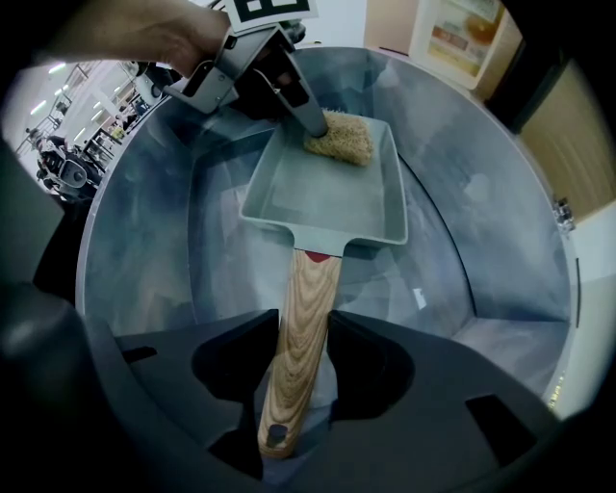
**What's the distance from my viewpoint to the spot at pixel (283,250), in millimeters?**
roughly 155 mm

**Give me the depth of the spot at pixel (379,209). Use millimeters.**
roughly 162 mm

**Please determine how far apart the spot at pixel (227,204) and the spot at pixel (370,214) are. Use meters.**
roughly 0.181 m

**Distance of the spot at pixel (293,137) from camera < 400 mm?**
yes

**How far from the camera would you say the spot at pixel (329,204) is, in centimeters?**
roughly 16.7 cm

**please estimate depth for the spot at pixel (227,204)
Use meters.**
roughly 0.176 m

